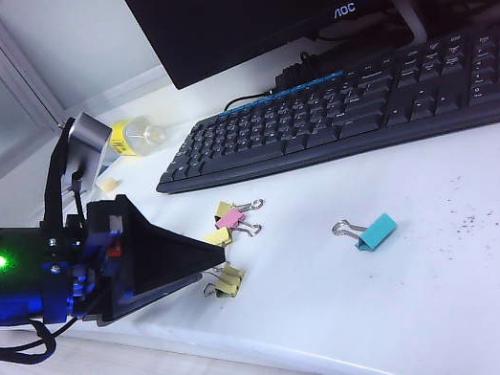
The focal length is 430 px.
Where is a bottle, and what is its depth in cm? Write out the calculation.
Location: (136, 136)
Edge pixels: (138, 117), (138, 154)
Size in the image = 154 - 117 = 37 px
Real size ~ 6.2 cm
Depth = focal length * real size / size in the image = 430 * 6.2 / 37 = 72.1 cm
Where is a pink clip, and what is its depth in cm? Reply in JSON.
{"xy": [231, 219], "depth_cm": 40.6}
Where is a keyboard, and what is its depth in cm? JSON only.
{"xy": [454, 81], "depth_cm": 36.3}
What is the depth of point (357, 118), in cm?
39.9
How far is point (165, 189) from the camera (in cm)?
54.5
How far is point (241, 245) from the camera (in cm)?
37.7
